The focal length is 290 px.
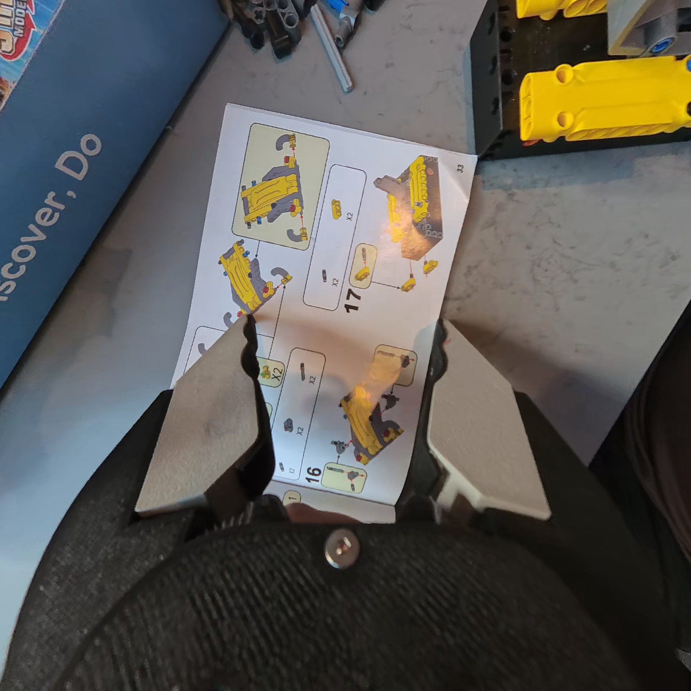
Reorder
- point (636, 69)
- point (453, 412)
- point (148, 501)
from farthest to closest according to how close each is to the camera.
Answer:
point (636, 69) > point (453, 412) > point (148, 501)

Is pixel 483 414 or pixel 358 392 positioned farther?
pixel 358 392

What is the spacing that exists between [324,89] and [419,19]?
0.184ft

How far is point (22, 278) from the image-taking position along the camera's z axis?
0.126 m

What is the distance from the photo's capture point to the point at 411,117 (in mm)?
144

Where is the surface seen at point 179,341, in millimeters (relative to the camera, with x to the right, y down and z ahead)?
(-85, -2, 149)

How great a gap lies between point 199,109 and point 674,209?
24.2 centimetres

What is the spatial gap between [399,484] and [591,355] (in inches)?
4.77

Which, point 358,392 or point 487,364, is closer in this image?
point 487,364

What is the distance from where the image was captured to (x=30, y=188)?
4.28 inches

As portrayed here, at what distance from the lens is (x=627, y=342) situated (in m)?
0.150

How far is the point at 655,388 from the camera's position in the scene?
0.257 m

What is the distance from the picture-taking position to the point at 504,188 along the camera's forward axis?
14.6 centimetres

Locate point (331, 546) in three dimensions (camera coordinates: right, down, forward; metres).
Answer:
(-0.003, 0.035, 0.051)

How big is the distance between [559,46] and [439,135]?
0.051 meters

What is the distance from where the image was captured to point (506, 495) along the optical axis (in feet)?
0.202

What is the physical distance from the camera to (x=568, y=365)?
0.497 ft
